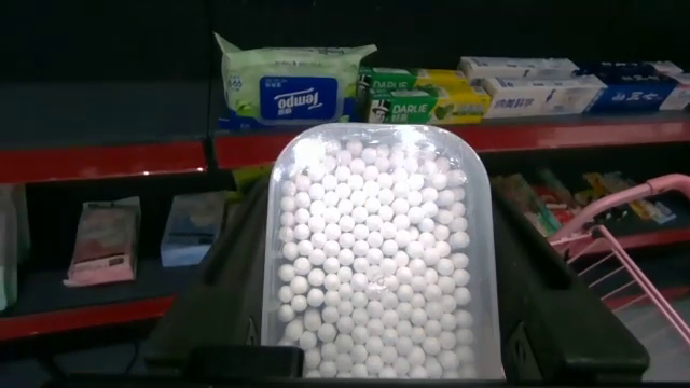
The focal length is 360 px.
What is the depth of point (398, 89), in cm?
50.3
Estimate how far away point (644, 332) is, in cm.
131.0
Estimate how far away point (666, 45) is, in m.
0.94
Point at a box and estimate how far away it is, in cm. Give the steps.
Pixel: (523, 97)
Edge pixels: (543, 80), (544, 114)
Size in the image = sqrt((544 - 543)^2 + (114 - 80)^2) = 34 px
Actual size ≈ 5.6 cm
Depth = focal length * actual size / size in the image = 360 * 5.6 / 34 = 59.3 cm
